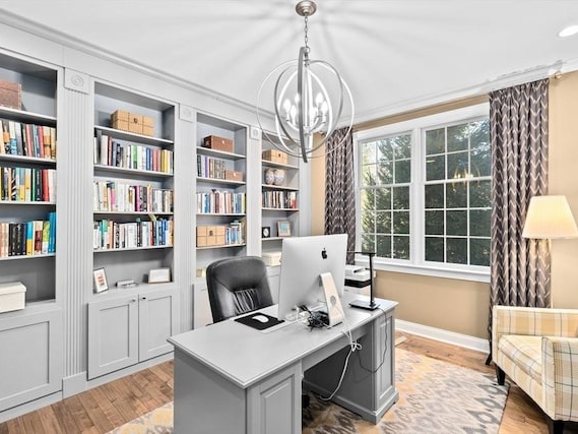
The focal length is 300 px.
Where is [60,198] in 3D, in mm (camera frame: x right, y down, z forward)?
(-1757, -141, 2353)

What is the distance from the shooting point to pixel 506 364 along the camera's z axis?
225 cm

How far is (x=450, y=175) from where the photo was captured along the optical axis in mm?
3402

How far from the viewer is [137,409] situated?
2194mm

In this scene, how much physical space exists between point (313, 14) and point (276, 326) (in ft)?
6.57

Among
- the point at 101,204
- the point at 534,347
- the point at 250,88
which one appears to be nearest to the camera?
the point at 534,347

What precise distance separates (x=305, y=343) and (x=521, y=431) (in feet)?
5.36

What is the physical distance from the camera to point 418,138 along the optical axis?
3574 millimetres

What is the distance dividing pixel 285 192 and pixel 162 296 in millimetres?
2246

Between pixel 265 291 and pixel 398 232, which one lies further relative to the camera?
pixel 398 232

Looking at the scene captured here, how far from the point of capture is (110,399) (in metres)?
2.31

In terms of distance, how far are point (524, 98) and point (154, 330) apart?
13.4 ft

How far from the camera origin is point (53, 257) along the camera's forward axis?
99.4 inches

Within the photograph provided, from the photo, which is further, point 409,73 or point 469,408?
point 409,73

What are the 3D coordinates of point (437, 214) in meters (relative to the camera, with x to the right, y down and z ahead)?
(1.74, -0.02, 3.49)

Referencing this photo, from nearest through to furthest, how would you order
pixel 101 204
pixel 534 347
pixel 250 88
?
pixel 534 347 → pixel 101 204 → pixel 250 88

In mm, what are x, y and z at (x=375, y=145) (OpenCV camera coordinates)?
(1173, -963, 4056)

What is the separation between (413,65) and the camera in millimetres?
2701

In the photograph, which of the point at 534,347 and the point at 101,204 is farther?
the point at 101,204

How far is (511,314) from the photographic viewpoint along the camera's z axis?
2.37 m

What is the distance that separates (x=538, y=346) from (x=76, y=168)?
12.2 feet

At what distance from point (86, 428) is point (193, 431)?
3.59 ft

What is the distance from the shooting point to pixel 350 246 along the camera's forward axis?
4.02 metres
